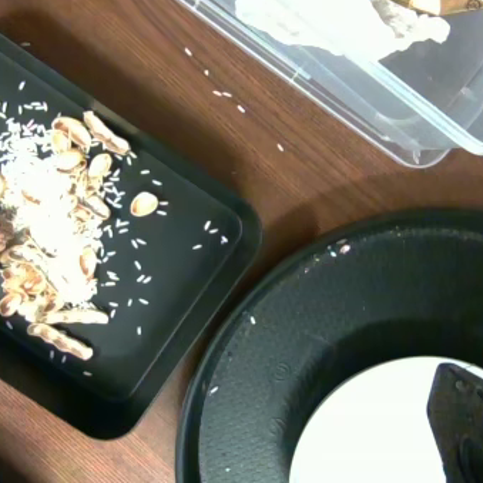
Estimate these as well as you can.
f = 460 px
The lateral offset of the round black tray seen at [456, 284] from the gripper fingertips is 7.1 inches right.
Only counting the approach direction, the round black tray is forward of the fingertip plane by 8.4 inches.
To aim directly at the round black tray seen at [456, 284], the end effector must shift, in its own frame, down.
